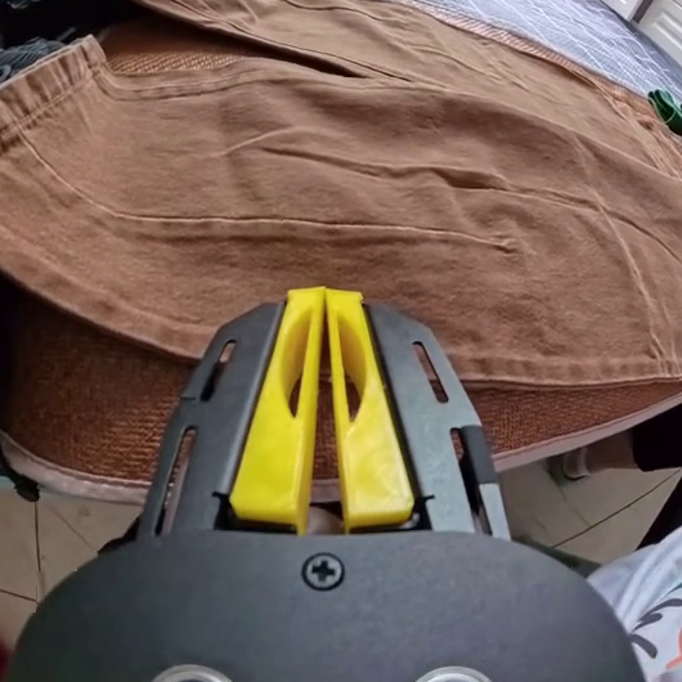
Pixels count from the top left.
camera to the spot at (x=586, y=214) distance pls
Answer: Around 397 mm.
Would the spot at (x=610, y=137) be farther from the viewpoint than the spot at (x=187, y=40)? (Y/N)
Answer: Y.
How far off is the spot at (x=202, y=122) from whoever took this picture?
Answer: Around 315 mm.
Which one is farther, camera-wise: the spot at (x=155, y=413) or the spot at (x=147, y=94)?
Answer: The spot at (x=147, y=94).
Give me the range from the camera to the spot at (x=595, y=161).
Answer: Around 451 mm.
